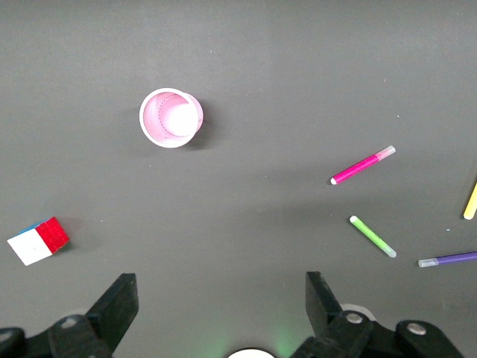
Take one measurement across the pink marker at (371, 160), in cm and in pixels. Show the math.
True size ≈ 13.8 cm
Edge pixels: (331, 182), (394, 148)
Apparent size = √((394 - 331)² + (182 - 148)²) = 72 px
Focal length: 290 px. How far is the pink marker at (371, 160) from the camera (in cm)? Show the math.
Depth = focal length · true size / apparent size = 290 · 13.8 / 72 = 55.6 cm
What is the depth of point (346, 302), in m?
0.652
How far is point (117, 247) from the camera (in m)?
0.608
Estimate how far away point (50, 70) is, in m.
0.510
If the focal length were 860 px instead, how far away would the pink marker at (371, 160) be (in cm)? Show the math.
Depth = focal length · true size / apparent size = 860 · 13.8 / 72 = 164.8 cm
